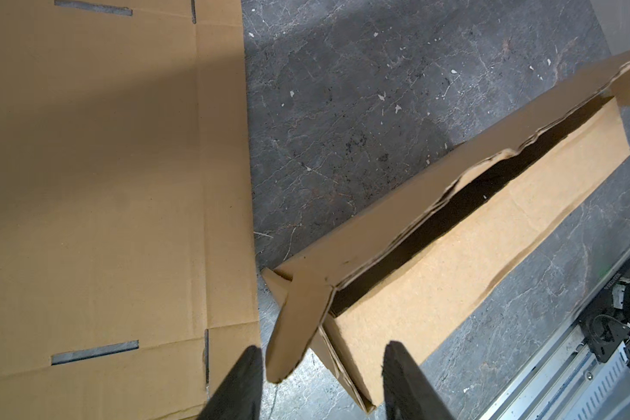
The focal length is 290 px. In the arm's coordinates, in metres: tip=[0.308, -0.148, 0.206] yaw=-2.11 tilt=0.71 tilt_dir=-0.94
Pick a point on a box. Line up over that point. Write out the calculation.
Box: at (478, 236)
Spot straight below the gripper: (257, 291)
Gap right in the image ≈ 0.106 m
Gap up in the image ≈ 0.041 m
Image right, in the arm's axes = (cos(yaw), sin(yaw)) = (cos(-2.11), sin(-2.11)) = (-0.513, -0.858)
Image up, in the arm's axes = (-sin(yaw), cos(yaw)) = (0.858, -0.513)
Move = gap right × image right + gap up × image up = 0.106 × (-0.513, -0.858) + 0.041 × (0.858, -0.513) = (-0.019, -0.112) m
Target = tip + move = (0.308, -0.148) + (-0.019, -0.112) = (0.289, -0.260) m
Distance to move = √((-0.019)² + (-0.112)²) = 0.114 m
Lined up before the move (within 0.02 m)? 0.114 ≥ 0.02, so no
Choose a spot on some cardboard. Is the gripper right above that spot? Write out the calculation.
Cardboard: at (80, 200)
Spot straight below the gripper: (257, 291)
Gap right in the image ≈ -0.144 m
Gap up in the image ≈ 0.073 m
Image right, in the arm's axes = (cos(yaw), sin(yaw)) = (cos(-2.11), sin(-2.11)) = (-0.513, -0.858)
Image up, in the arm's axes = (-sin(yaw), cos(yaw)) = (0.858, -0.513)
Move = gap right × image right + gap up × image up = -0.144 × (-0.513, -0.858) + 0.073 × (0.858, -0.513) = (0.137, 0.086) m
Target = tip + move = (0.308, -0.148) + (0.137, 0.086) = (0.445, -0.062) m
Distance to move = √(0.137² + 0.086²) = 0.162 m
Lined up (within 0.02 m)? 0.162 ≥ 0.02, so no
